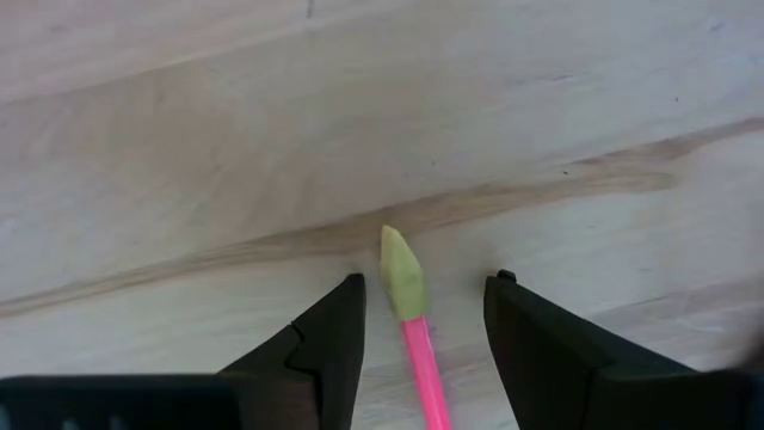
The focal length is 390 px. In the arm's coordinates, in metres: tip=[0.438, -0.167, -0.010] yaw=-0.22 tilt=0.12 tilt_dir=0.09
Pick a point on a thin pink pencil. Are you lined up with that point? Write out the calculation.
Thin pink pencil: pixel (420, 358)
Where the gripper would land: (420, 286)
Gap right in the picture ≈ -0.001 m
Gap up in the picture ≈ -0.021 m
Picture right, in the arm's axes = (cos(yaw), sin(yaw)) = (cos(-0.22), sin(-0.22)) = (0.976, -0.218)
Picture up, in the arm's axes = (-sin(yaw), cos(yaw)) = (0.218, 0.976)
Move = gap right · picture right + gap up · picture up = -0.001 · (0.976, -0.218) + (-0.021) · (0.218, 0.976) = (-0.006, -0.020) m
New position = tip + move = (0.438, -0.167) + (-0.006, -0.020) = (0.432, -0.187) m
Length of the move = √((-0.006)² + (-0.020)²) = 0.021 m
Lined up (within 0.02 m)? 0.021 ≥ 0.02, so no
